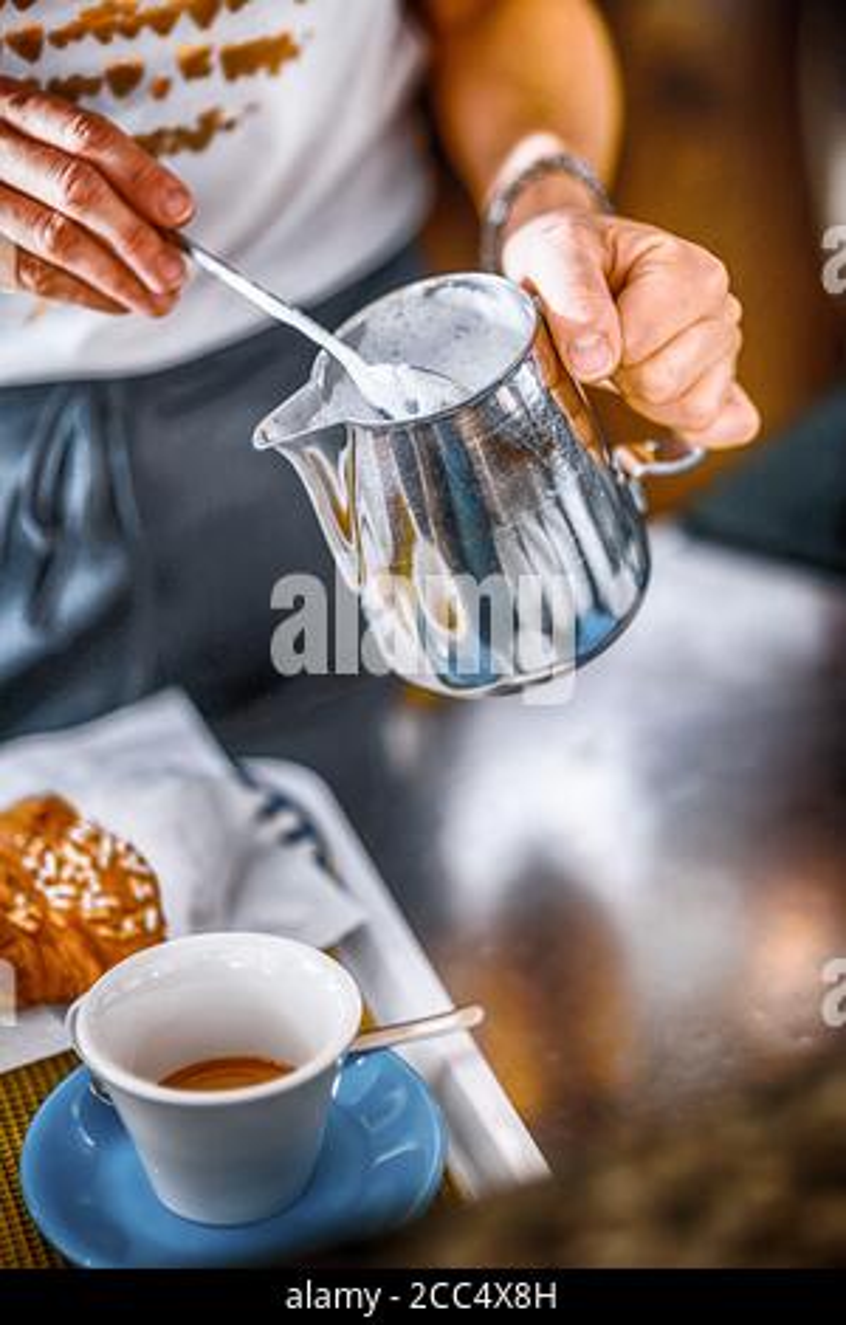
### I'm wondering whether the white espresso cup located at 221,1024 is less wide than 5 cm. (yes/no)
no

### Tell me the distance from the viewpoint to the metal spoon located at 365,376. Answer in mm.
Maybe 915 mm.

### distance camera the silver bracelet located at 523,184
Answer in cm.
Roughly 111.1 cm from the viewpoint.

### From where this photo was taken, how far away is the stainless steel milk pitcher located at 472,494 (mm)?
Close to 906 mm.

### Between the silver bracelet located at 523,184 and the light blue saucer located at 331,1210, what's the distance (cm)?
Roughly 41.2 cm in a straight line.

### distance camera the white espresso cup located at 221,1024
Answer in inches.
Roughly 35.8 in from the viewpoint.

